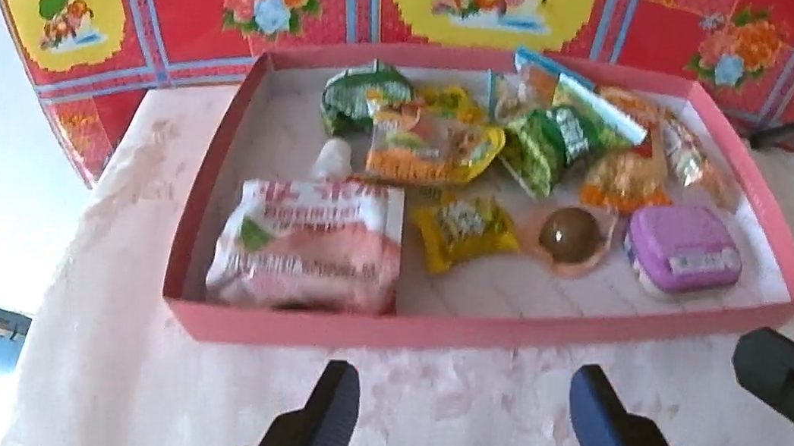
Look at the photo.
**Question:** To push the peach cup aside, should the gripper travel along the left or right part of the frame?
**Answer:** Right.

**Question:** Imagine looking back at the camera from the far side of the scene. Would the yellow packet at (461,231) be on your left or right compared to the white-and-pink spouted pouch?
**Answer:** Left.

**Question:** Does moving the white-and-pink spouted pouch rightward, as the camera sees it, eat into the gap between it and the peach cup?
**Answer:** Yes.

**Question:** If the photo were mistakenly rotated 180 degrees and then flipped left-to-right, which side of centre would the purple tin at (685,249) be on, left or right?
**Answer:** Right.

